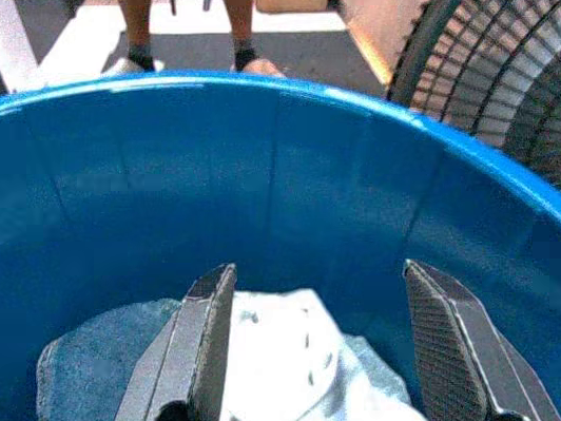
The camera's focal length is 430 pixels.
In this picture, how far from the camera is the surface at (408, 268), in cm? 10.6 centimeters
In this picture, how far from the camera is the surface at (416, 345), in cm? 10.0 centimeters
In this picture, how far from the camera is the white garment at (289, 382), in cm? 19.7 centimeters
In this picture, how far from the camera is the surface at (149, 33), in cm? 125.0 centimeters
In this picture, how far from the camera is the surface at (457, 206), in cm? 20.4 centimeters
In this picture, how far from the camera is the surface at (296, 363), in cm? 20.4 centimeters
